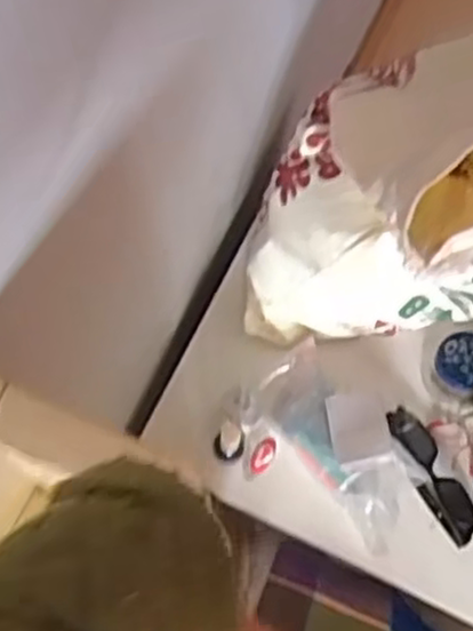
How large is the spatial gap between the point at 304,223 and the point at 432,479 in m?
0.267

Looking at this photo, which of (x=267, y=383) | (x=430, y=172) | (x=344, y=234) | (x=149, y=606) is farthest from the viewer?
(x=267, y=383)

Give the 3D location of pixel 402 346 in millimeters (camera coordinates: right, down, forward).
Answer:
(165, 31, 831)

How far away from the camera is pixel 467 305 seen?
658mm

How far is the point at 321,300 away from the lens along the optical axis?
0.754 metres

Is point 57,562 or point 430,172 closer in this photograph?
point 57,562

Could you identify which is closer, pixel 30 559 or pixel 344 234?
pixel 30 559

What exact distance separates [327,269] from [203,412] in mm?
188

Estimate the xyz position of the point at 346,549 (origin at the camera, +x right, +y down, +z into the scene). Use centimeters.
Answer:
(10.3, 21.8, 77.7)

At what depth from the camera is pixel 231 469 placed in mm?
779

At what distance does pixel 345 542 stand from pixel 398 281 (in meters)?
0.258

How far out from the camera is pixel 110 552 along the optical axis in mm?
174

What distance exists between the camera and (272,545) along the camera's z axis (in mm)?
782

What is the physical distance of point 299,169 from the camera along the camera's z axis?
73.7 cm

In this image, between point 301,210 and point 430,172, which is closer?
point 430,172

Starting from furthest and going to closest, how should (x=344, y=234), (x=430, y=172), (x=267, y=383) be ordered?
1. (x=267, y=383)
2. (x=344, y=234)
3. (x=430, y=172)

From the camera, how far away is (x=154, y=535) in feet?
0.582

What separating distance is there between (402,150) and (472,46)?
155mm

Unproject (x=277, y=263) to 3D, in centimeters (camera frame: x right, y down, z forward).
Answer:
(3.8, -4.8, 77.2)

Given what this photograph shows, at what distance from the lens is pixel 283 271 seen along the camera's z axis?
0.774m

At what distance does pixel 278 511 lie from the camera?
2.556 feet

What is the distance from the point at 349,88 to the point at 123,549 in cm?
57.7

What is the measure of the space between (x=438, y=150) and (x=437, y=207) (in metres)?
0.051
